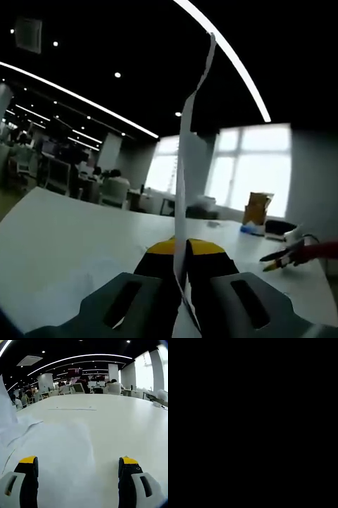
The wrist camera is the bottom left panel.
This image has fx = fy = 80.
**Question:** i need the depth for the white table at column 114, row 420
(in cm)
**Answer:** Its depth is about 25.4 cm.

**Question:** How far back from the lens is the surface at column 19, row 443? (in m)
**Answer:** I'd estimate 0.157 m.

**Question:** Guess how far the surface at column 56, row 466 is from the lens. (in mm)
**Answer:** Its depth is about 112 mm.

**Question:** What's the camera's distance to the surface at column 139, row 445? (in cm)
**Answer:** Estimated at 13.9 cm.

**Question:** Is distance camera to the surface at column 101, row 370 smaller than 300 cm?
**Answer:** no

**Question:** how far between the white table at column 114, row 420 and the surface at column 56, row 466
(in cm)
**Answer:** roughly 22.9 cm

